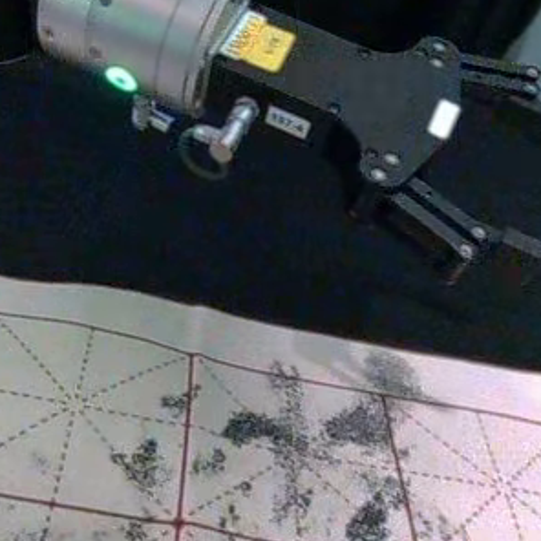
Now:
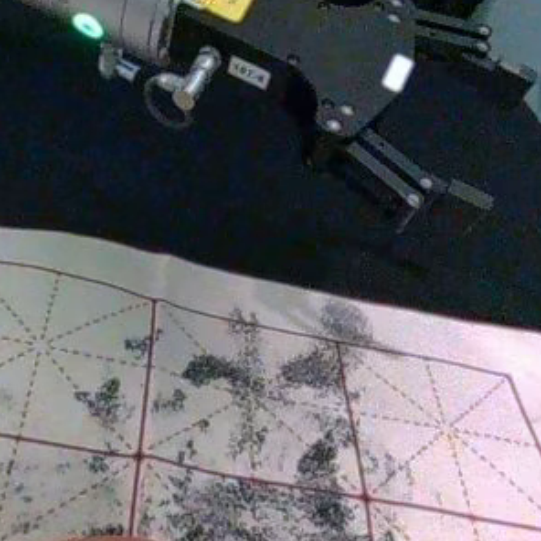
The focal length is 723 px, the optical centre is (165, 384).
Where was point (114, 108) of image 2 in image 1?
[148, 160]
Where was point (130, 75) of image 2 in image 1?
[164, 127]
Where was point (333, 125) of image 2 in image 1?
[378, 174]
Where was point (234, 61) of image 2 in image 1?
[272, 111]
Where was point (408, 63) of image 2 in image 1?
[454, 108]
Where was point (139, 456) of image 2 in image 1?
[179, 522]
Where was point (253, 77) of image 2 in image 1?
[292, 127]
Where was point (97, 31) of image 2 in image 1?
[131, 84]
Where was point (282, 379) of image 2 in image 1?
[326, 436]
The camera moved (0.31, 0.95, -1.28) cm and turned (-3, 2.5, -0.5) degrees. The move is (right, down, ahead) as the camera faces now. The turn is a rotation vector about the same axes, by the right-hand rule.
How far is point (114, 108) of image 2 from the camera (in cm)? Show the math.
Match in image 1: (148, 160)
Lens distortion: small
Without the rotation = (148, 160) rotated by (3, -2.5, 0.5) degrees = (118, 117)
Shift in y = 117 - 108 = 9 px, too small to triangulate
Depth: about 49.8 cm
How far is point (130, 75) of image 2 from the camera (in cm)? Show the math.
Match in image 1: (164, 127)
Lens distortion: small
Without the rotation = (164, 127) rotated by (3, -2.5, 0.5) degrees = (135, 83)
Shift in y = 83 - 75 = 8 px, too small to triangulate
Depth: about 35.2 cm
